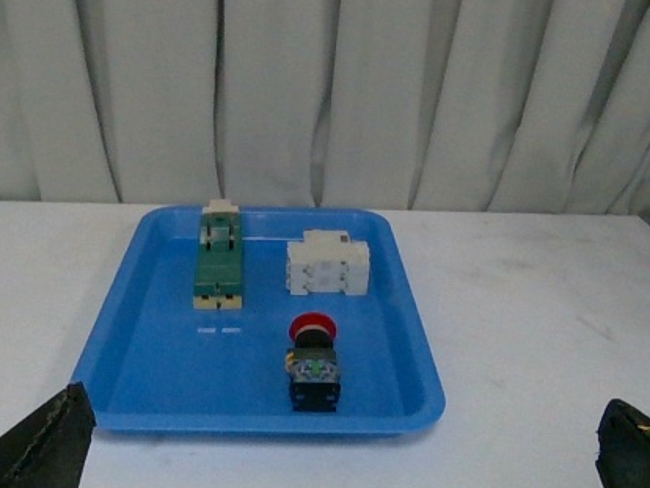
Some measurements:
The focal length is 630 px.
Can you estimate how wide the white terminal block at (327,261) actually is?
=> around 7.6 cm
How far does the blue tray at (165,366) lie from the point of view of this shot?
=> around 50.8 cm
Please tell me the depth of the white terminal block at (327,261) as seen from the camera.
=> around 58.1 cm
